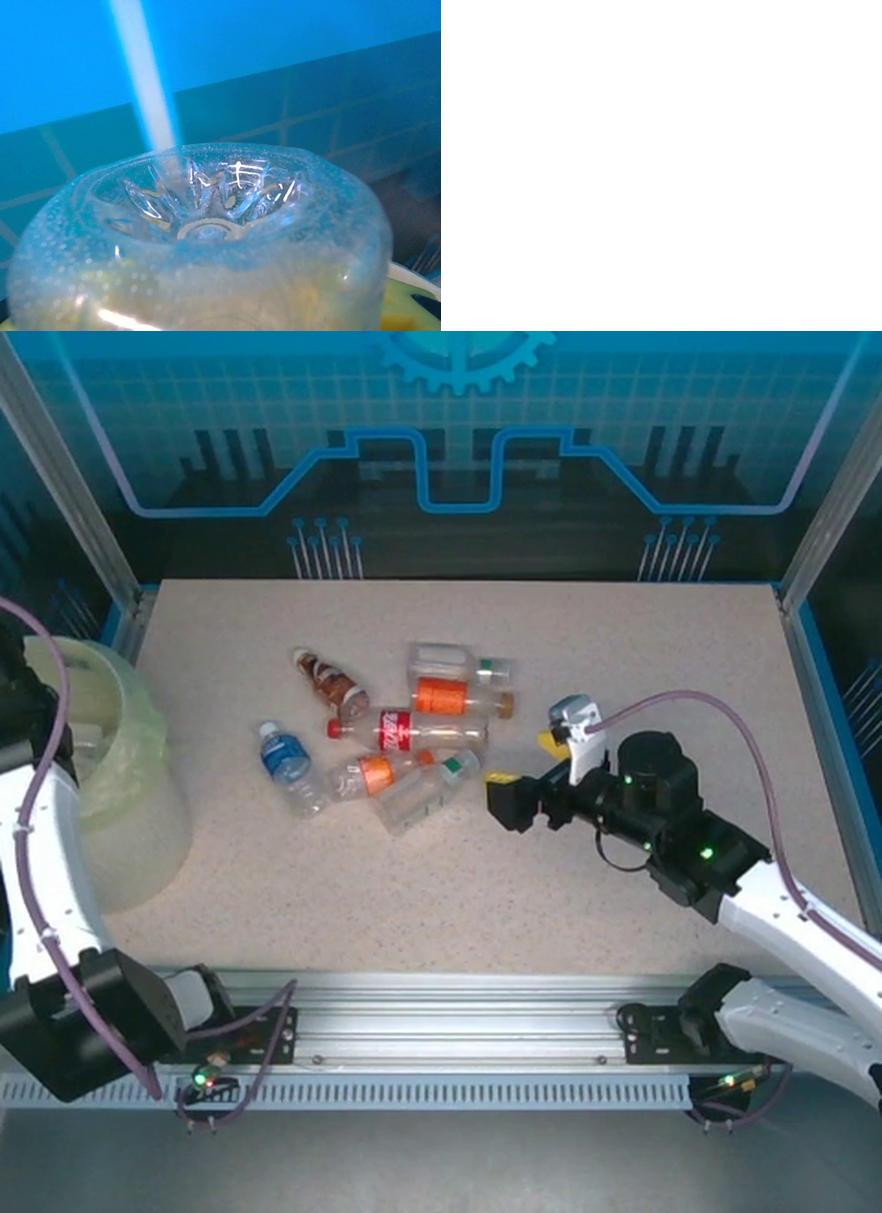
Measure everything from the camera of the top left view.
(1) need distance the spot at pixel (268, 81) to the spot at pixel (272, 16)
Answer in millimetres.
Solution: 28 mm.
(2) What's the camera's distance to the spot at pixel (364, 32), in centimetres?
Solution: 12.9 cm.
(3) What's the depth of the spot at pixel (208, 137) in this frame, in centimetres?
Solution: 13.3 cm.
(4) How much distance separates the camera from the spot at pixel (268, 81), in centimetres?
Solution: 12.7 cm.
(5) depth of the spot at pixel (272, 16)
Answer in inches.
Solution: 4.3 in.
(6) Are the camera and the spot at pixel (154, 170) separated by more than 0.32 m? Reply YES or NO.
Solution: NO.
